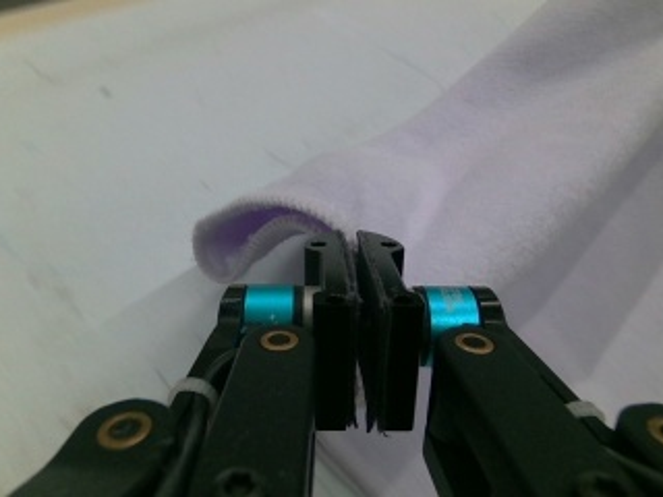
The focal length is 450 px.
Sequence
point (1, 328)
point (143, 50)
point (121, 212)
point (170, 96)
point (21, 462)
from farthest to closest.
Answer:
point (143, 50) > point (170, 96) > point (121, 212) > point (1, 328) > point (21, 462)

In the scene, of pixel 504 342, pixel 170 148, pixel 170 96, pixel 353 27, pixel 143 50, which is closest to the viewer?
pixel 504 342

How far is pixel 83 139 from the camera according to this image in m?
0.235

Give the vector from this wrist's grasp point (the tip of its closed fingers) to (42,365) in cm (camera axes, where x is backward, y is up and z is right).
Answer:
(-4.6, -3.6, -11.0)

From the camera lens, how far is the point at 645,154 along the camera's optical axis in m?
0.305

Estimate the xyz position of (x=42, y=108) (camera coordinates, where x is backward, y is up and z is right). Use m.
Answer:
(-0.245, 0.080, -0.164)

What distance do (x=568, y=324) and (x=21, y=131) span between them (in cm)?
29.2

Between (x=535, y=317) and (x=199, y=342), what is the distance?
14.7cm

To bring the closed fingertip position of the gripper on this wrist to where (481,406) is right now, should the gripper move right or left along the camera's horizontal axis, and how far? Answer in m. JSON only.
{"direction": "right", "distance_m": 0.017}

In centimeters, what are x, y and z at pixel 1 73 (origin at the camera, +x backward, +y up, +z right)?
(-26.0, 10.6, -20.0)

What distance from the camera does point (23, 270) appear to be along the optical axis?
0.597ft

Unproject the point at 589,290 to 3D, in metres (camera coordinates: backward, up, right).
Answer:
(-0.222, -0.020, 0.124)

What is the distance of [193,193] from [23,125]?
0.352 ft

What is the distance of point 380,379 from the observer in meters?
0.088

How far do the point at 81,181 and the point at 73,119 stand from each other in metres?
0.051

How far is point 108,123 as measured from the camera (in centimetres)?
24.6

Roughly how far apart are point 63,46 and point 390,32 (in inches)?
9.48

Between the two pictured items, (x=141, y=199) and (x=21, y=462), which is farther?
(x=141, y=199)

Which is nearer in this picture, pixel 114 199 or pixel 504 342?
pixel 504 342

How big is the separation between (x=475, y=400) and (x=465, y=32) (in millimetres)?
393

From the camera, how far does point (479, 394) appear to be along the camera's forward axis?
64mm

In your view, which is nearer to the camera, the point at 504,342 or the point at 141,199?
the point at 504,342

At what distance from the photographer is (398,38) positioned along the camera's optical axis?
0.358 metres

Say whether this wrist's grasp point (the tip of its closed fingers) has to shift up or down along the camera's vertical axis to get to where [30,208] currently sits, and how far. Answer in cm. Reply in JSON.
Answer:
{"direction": "up", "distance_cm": 2.6}

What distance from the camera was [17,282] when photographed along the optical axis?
178mm

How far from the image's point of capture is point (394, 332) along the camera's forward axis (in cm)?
8.4

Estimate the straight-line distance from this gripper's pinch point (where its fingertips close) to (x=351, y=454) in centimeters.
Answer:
7.9
